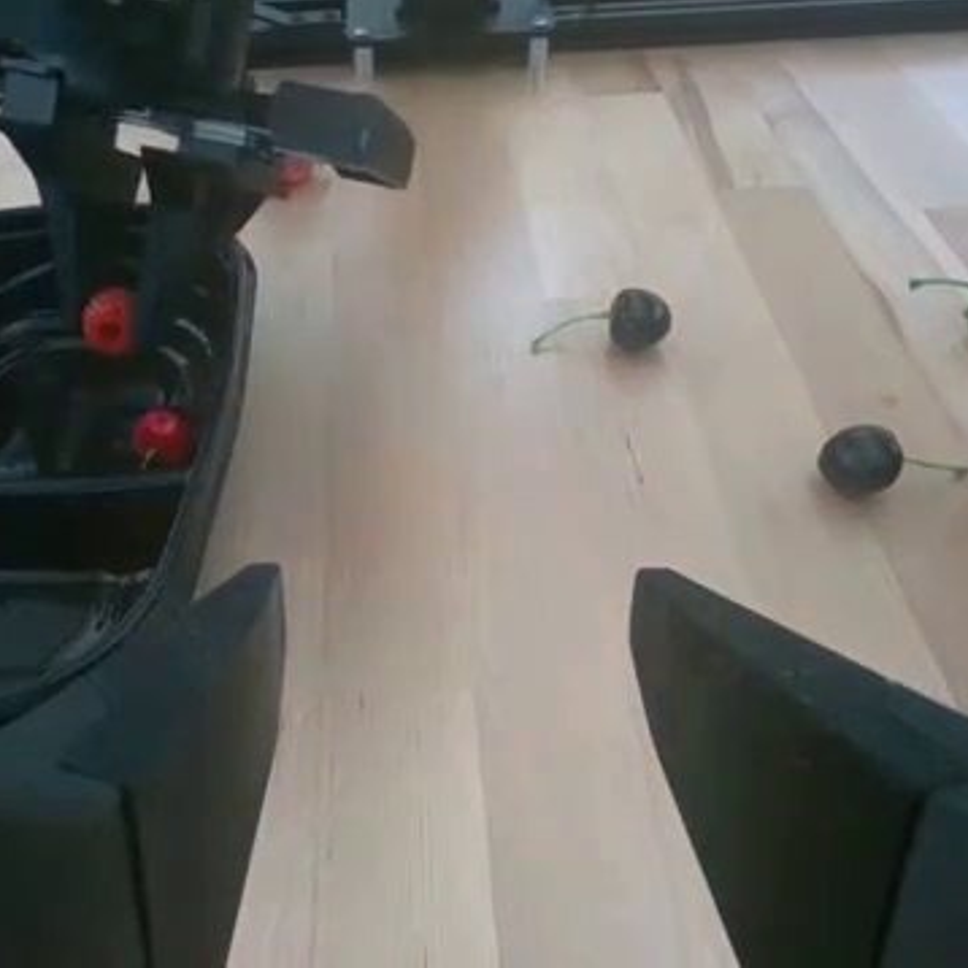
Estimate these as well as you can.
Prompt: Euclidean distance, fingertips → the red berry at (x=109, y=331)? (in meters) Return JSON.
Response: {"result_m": 0.246}

